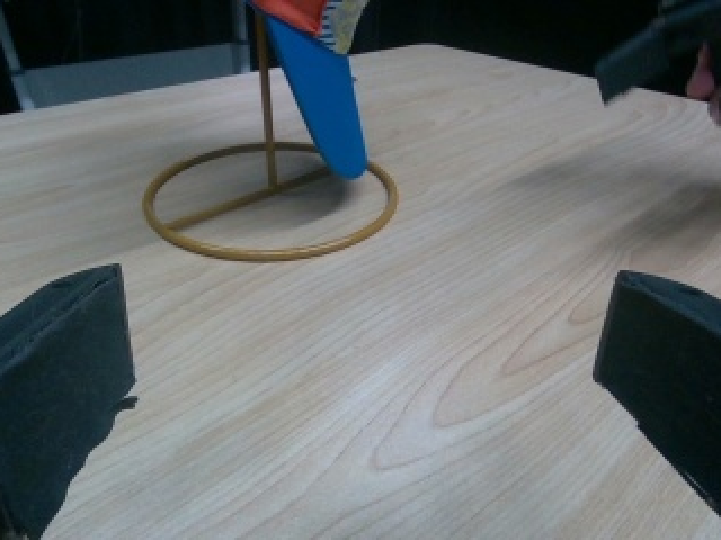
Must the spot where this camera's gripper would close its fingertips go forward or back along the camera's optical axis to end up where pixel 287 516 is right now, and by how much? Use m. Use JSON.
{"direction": "forward", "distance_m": 0.028}

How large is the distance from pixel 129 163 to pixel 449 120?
0.278m

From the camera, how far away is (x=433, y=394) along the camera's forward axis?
184mm

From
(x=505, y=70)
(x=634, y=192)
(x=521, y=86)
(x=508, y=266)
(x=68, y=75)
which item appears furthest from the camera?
(x=68, y=75)

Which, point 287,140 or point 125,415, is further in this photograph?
point 287,140

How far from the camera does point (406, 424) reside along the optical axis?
0.566 feet

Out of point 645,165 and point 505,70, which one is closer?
point 645,165

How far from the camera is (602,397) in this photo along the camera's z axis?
188 mm

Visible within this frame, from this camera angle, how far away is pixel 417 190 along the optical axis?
0.329m

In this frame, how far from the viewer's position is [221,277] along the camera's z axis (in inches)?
9.30

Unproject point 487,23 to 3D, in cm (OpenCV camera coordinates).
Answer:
(37.1, -72.7, 147.3)

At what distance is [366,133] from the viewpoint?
412 mm

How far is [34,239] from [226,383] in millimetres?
162

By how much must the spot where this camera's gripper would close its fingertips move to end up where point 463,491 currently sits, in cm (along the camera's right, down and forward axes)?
(3.2, 6.1, 3.9)

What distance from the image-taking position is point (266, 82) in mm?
275

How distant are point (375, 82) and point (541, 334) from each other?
0.419 m

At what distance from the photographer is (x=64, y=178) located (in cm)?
32.0

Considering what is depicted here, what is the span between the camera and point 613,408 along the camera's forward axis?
0.603 ft

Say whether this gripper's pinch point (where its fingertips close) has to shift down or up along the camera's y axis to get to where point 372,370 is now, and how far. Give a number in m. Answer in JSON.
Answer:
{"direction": "down", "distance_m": 0.032}

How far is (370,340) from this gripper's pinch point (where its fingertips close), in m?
0.095

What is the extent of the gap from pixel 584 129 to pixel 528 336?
0.303m

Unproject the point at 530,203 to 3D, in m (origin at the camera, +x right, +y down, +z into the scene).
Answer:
(0.106, -0.042, 0.319)

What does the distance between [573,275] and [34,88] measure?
1.689 meters

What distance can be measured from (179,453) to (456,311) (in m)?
0.131

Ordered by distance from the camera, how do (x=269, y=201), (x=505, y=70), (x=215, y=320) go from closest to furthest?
1. (x=215, y=320)
2. (x=269, y=201)
3. (x=505, y=70)

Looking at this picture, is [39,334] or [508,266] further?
[508,266]

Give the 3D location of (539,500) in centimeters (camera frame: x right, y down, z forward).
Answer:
(5.4, 7.0, 15.2)
